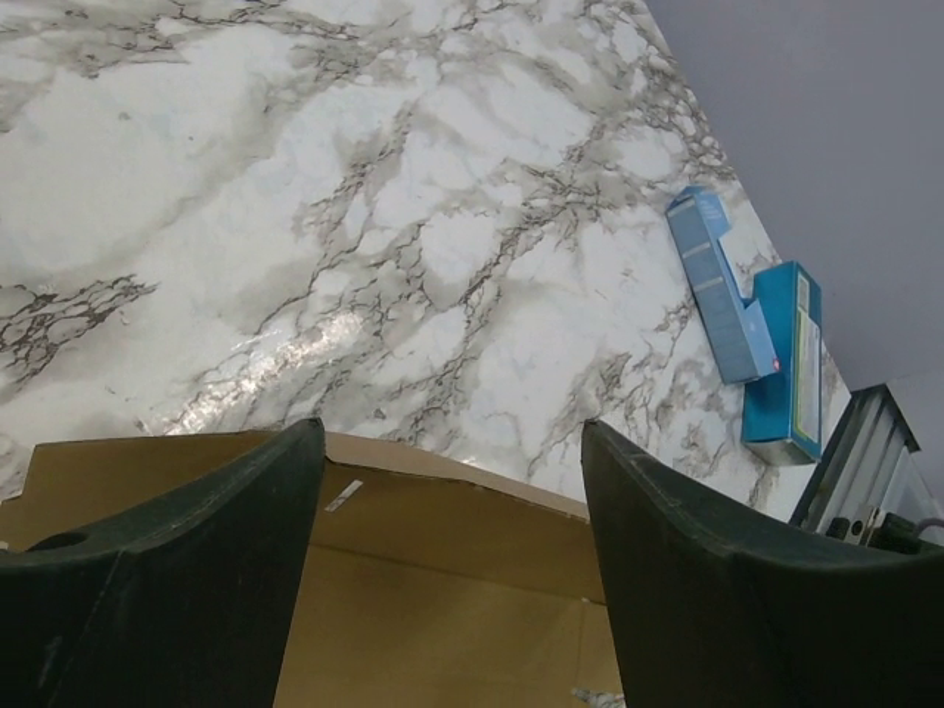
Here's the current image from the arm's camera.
In a straight line, how far is the box at (782, 431) from the fingertips? Tell me briefly.

About 39.6 centimetres from the box at (782, 431).

fingers to the cardboard at (450, 590) how far
Tell me briefly.

Close to 17.2 centimetres.

